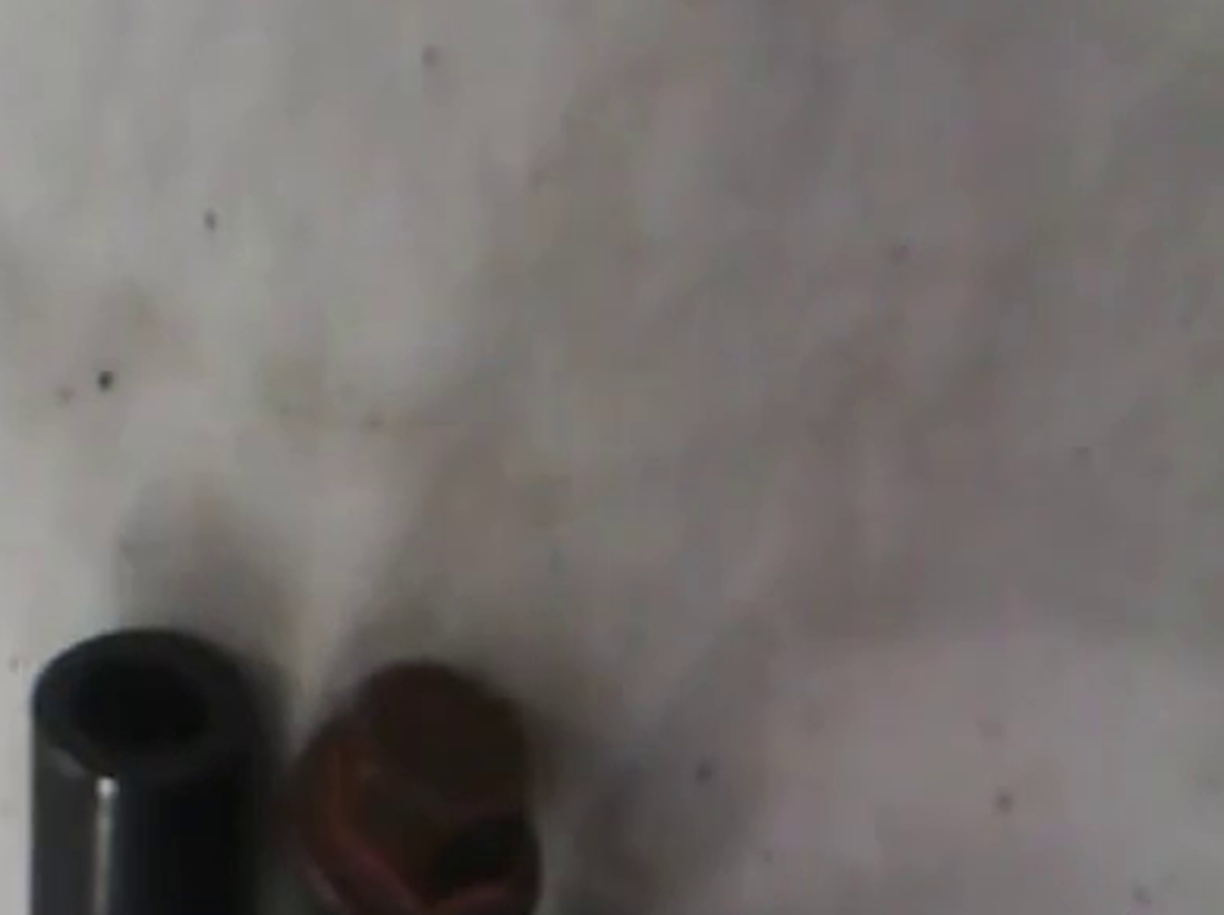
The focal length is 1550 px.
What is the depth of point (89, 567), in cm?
10.9
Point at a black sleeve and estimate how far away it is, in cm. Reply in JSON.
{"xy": [143, 841], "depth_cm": 9.6}
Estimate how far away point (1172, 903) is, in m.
0.102
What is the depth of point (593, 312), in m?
0.095
